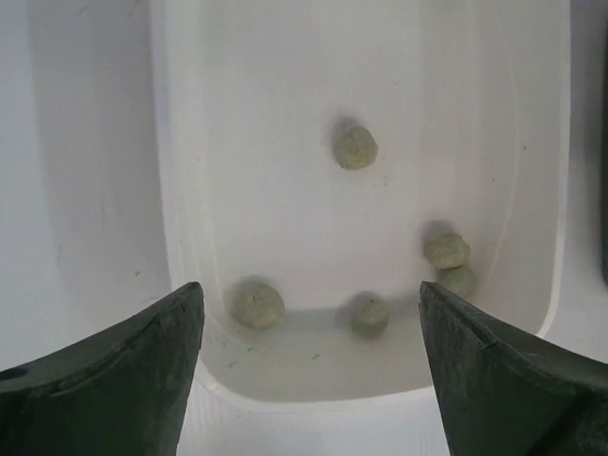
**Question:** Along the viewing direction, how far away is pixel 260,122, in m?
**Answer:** 0.327 m.

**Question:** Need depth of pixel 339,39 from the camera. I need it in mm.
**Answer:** 337 mm.

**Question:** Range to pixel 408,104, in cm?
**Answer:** 35.4 cm.

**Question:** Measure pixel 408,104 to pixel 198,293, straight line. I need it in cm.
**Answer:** 27.3 cm.

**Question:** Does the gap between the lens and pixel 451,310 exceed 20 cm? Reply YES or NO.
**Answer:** NO.

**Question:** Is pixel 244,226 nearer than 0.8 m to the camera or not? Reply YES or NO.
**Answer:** YES.

